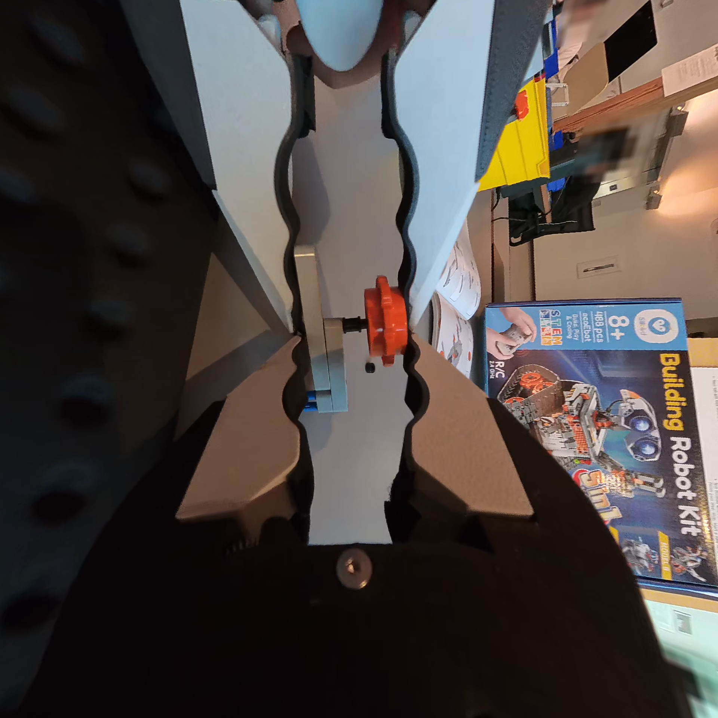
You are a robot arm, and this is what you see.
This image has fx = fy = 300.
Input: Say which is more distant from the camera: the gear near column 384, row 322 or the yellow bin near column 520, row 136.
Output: yellow bin
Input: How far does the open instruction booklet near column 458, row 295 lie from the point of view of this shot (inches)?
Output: 13.8
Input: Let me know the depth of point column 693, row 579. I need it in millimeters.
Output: 317
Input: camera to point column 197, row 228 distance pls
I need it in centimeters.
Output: 10.3
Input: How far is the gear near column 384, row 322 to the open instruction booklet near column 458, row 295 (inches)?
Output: 10.3
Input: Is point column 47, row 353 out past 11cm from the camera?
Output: no
